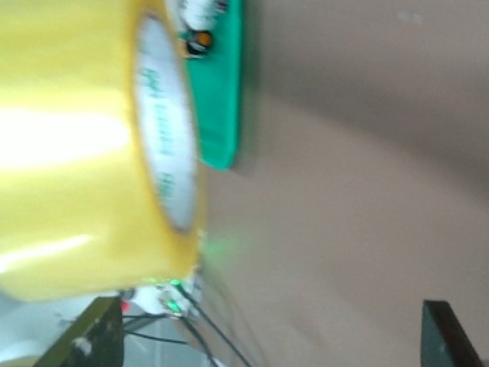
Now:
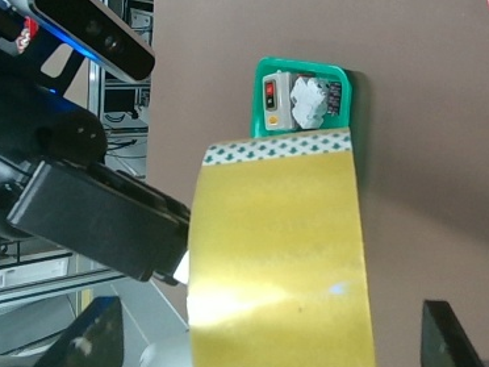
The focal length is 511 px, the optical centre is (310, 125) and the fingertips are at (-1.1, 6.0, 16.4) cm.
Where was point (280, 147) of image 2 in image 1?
out of view
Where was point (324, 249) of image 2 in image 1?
[80, 70]
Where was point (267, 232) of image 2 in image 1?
[20, 57]
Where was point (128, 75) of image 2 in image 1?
out of view
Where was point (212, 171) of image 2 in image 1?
out of view
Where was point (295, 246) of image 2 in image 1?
[49, 69]
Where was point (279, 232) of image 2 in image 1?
[33, 56]
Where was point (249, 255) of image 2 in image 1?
out of view
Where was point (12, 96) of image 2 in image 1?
out of view
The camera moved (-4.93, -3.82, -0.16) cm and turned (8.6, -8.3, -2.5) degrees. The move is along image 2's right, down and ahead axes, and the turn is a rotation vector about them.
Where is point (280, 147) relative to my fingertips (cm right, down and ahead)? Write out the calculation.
Match in image 1: out of view, so can't triangulate
Depth ≈ 20.4 cm
Right of the camera = (x - centre x) * depth / focal length = (280 - 310) * 20.4 / 511 = -1.2 cm
Down from the camera = (y - centre y) * depth / focal length = (147 - 125) * 20.4 / 511 = 0.9 cm
Offset = (right, down, depth) - fingertips = (-1.2, 0.9, 20.4) - (-1.1, 6.0, 16.4) = (-0.1, -5.1, 4.0) cm
Between the fingers? no
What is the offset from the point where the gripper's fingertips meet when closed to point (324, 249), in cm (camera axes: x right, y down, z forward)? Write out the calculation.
Match in image 1: (80, 70)
Lens distortion: small
Without the rotation = (80, 70) rotated by (-8.6, 8.3, 2.5) degrees = (166, 140)
Shift in x = 166 - 324 = -158 px
Pixels from centre = 166 - 310 = -144 px
Depth = (focal length * move right - pixels from centre * move ahead) / shift = (511 * (-4.93) - (-144) * (-0.16)) / (-158) = (-2519.23 - 23.04) / (-158) = -2542.27 / (-158) = 16.1 cm
Right of the camera = (x - centre x) * depth / focal length = (324 - 310) * 16.1 / 511 = 0.4 cm
Down from the camera = (y - centre y) * depth / focal length = (249 - 125) * 16.1 / 511 = 3.9 cm
Offset = (right, down, depth) - fingertips = (0.4, 3.9, 16.1) - (-1.1, 6.0, 16.4) = (1.5, -2.1, -0.3) cm
Between the fingers? no
